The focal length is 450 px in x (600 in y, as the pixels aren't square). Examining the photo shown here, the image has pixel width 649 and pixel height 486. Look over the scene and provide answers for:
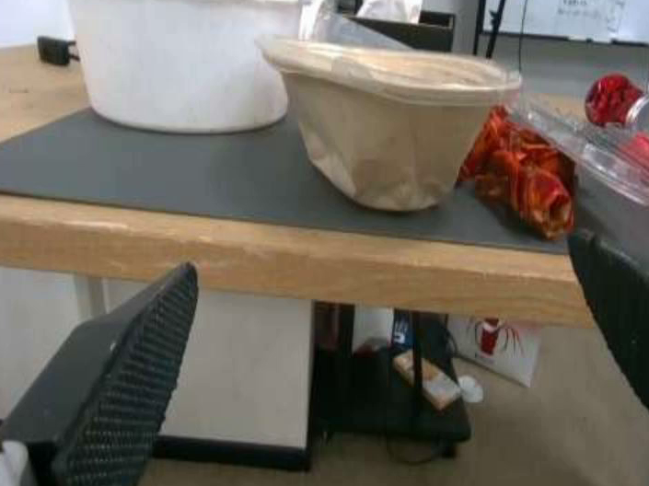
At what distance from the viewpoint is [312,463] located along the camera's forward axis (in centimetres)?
116.4

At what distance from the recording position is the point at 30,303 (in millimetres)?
1048

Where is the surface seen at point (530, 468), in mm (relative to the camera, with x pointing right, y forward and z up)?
(562, 1205, -461)

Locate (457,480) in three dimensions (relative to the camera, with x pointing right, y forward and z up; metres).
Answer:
(0.344, 1.155, -0.461)

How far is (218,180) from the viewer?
307 mm

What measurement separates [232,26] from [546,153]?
0.253 metres

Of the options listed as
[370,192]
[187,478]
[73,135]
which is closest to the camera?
[370,192]

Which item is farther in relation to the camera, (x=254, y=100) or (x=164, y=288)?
(x=254, y=100)

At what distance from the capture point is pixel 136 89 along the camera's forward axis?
0.371 metres

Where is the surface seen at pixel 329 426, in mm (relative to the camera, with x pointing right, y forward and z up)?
(14, 1169, -356)

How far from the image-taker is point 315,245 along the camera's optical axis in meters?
0.244

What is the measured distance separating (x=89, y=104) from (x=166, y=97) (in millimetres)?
135

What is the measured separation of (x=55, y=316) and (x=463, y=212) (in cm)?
105.7

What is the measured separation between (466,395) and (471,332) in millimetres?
191

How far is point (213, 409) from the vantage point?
111.0 cm

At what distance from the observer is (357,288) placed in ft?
0.785

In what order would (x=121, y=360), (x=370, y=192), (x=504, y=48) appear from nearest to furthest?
(x=121, y=360) < (x=370, y=192) < (x=504, y=48)

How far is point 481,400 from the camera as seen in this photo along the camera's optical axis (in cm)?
139.3

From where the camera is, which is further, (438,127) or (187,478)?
(187,478)

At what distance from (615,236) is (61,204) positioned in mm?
338

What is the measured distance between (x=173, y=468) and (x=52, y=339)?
36.9 cm

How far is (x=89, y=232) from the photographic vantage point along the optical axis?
0.241 m
